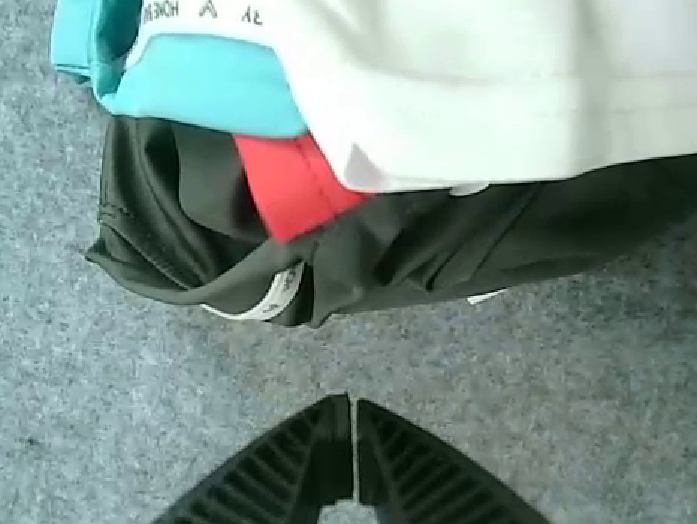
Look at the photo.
Question: The point at (298,6) and the black shirt near (407,253): which of them is farther from the lens? Return JSON.
Answer: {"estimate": "black shirt near (407,253)"}

Question: Which of the point at (62,180) and the point at (537,463) is at the greater distance from the camera? Return JSON.
Answer: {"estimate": "point at (62,180)"}

Question: I'd like the distance from the camera to the point at (359,59). Use centimetres. Roughly is fine. Return JSON.
Answer: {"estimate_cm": 10}

Question: What distance is the point at (63,21) from the camera at (centimetres)? Roughly is fine. Return JSON.
Answer: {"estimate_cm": 24}

Question: Depth estimate for the point at (385,367), please. Use centimetres. Roughly is fine. Return JSON.
Answer: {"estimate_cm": 23}

Question: How far do you reckon the point at (359,59) is from the black shirt near (407,253) (centimetres)? Roughly is fine. Return JSON.
Answer: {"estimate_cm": 10}

Question: Determine whether the point at (573,325) is positioned at a distance of less than 40 centimetres from the camera. Return JSON.
Answer: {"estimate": true}

Question: In the actual world, the point at (573,325) is how far from the point at (385,367) (centimetres)? Roughly is fine. Return JSON.
Answer: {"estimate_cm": 6}

